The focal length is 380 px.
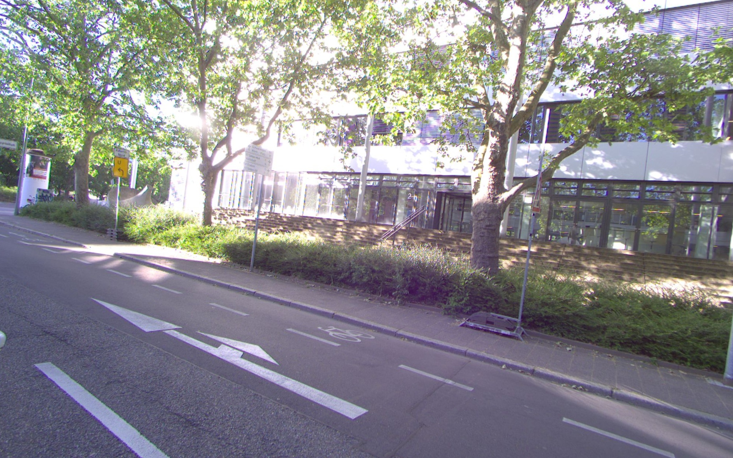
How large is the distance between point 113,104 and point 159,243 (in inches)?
277

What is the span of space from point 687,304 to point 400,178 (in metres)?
17.6

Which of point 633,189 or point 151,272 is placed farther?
point 633,189

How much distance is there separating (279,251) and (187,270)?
102 inches

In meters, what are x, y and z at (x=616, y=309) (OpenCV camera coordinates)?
(4.80, 1.49, 7.36)

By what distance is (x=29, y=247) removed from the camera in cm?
1126

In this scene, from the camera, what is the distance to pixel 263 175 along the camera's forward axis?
11.3m

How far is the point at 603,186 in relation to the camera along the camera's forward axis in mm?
22284

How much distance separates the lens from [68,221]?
1835 cm

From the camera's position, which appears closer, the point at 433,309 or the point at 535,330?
the point at 535,330

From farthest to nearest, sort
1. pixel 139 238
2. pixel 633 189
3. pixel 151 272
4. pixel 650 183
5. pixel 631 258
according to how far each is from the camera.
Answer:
pixel 633 189 → pixel 650 183 → pixel 139 238 → pixel 631 258 → pixel 151 272

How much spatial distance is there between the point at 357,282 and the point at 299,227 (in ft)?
37.7

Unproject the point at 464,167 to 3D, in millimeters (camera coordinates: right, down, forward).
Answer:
(5489, -3299, 21622)

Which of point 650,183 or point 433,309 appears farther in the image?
point 650,183

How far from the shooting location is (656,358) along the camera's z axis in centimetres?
635

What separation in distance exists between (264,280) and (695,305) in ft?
31.2

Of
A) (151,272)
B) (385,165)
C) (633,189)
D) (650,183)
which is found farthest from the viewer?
(385,165)

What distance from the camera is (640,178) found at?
1731 centimetres

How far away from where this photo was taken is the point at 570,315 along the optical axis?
718 centimetres

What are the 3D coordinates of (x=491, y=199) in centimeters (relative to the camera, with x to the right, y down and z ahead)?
(281, -62, 862)

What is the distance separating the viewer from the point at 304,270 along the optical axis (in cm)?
1064

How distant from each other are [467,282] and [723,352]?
419cm

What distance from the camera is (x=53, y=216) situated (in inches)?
751
